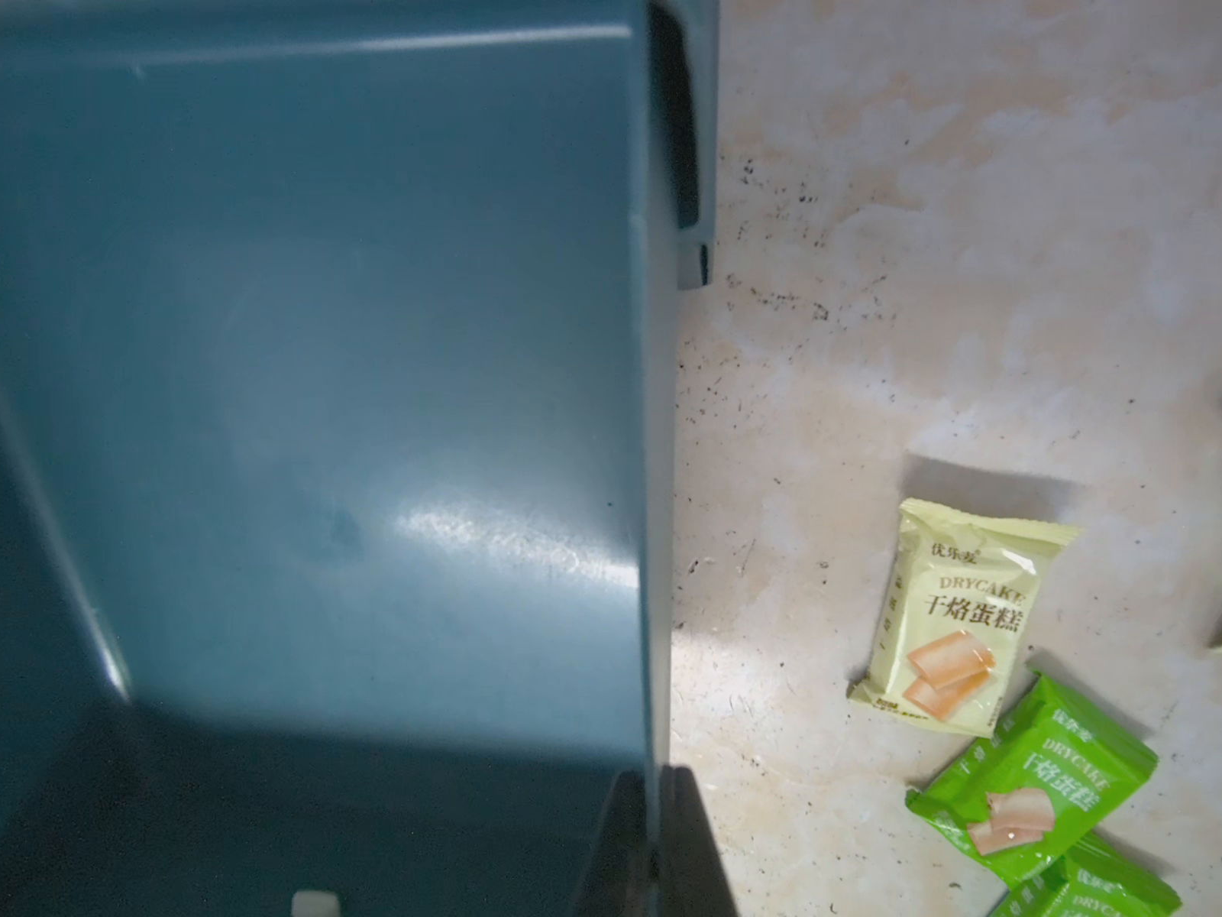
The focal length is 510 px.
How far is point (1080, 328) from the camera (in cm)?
16.7
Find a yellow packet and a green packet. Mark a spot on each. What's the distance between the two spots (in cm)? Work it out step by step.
Yellow packet: at (971, 565), depth ≈ 17.6 cm
Green packet: at (1038, 781), depth ≈ 18.9 cm
Gap in the image plane ≈ 8.4 cm
Depth gap = 18.9 − 17.6 = 1.3 cm
Total distance = √(gap in the image plane² + depth gap²) = √(8.4² + 1.3²) = 8.5 cm
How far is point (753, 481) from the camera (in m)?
0.194
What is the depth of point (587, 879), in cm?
6.6
